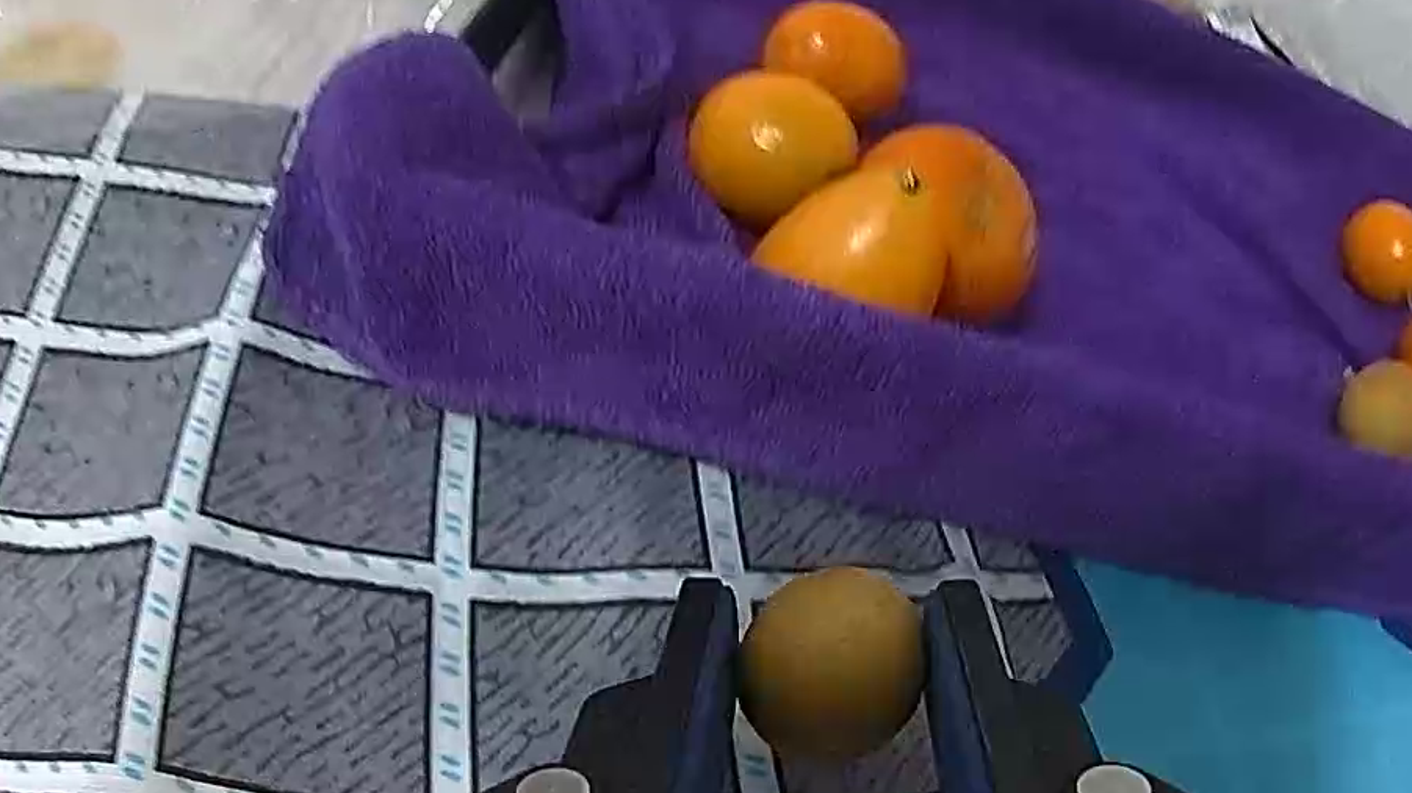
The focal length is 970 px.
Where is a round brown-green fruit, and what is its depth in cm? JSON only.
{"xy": [828, 657], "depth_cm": 10.6}
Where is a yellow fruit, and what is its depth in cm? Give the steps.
Position in the image: (767, 141)
Opposite edges: (702, 185), (828, 94)
Apparent span = √((828 − 702)² + (185 − 94)²) = 155 px
Real span ≈ 3.1 cm
Distance = focal length × real span / apparent span = 970 × 3.1 / 155 = 19.4 cm
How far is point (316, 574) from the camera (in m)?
0.122
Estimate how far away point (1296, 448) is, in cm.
15.6
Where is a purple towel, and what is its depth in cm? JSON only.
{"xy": [550, 269], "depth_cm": 13.3}
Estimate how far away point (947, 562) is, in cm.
16.0
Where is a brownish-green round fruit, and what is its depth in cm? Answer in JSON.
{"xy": [1386, 402], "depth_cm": 20.2}
